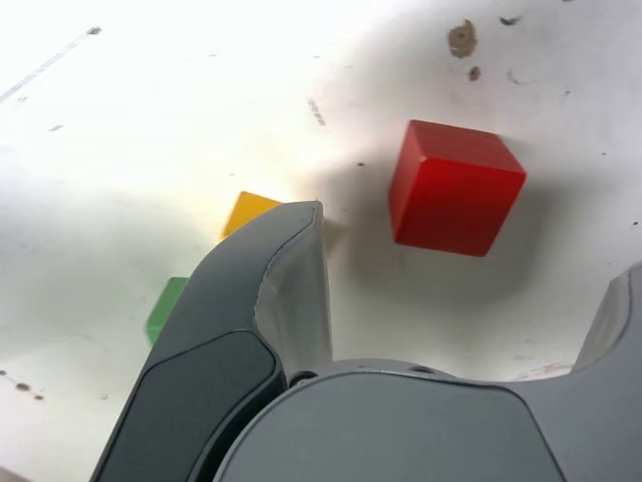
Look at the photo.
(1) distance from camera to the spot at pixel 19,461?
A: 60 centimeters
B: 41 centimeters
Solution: B
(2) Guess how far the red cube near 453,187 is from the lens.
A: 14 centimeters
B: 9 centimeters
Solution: A
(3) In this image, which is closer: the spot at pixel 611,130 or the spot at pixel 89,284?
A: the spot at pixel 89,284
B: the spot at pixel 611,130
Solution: B
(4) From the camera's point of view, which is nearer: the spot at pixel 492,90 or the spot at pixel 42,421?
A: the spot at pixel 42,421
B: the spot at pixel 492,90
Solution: B
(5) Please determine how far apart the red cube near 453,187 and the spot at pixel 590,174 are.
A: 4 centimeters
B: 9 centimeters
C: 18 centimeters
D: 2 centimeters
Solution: B
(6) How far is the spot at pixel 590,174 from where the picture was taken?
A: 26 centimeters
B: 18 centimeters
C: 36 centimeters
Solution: B
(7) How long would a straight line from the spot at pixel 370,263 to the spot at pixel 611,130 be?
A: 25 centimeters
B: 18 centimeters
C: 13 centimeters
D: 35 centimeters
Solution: C
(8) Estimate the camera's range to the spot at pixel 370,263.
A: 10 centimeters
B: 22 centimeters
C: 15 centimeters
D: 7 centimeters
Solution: B
